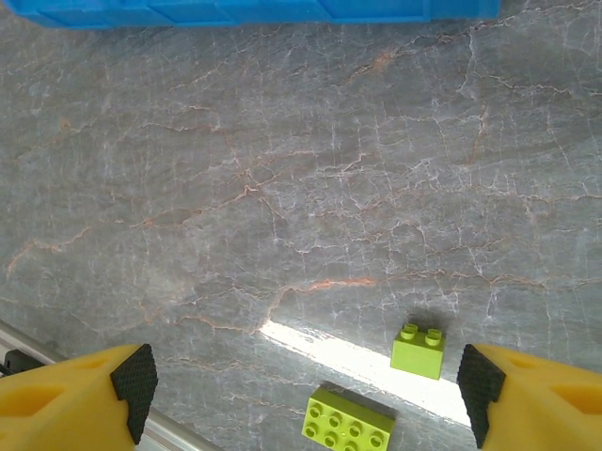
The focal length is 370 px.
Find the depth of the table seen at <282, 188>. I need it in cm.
~31.2 cm

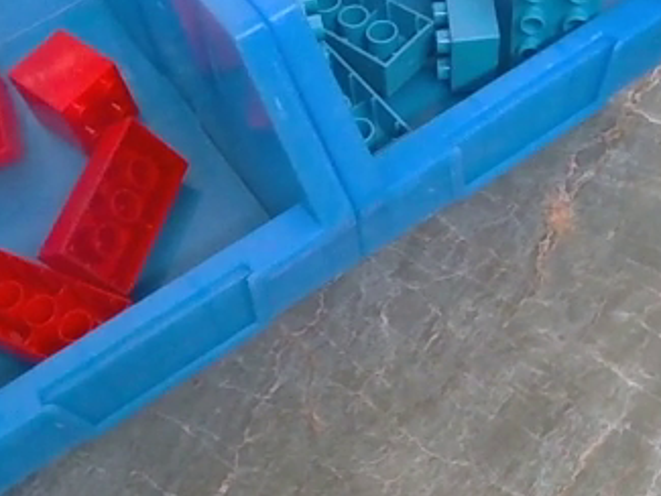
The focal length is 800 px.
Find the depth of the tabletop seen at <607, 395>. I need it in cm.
~27.4 cm

